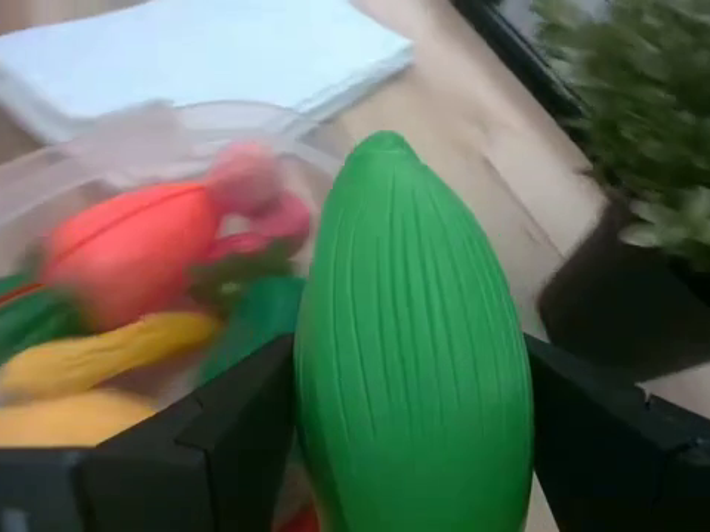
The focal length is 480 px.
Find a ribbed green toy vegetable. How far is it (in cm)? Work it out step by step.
Pixel: (410, 355)
Edges: (298, 331), (521, 331)
Span in pixels = 521 - 298 = 223 px
Physical span ~ 3.9 cm
Depth = focal length * physical span / span in pixels = 480 * 3.9 / 223 = 8.4 cm
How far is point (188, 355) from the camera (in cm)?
15.3
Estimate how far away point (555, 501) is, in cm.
8.5
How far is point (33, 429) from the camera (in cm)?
11.3
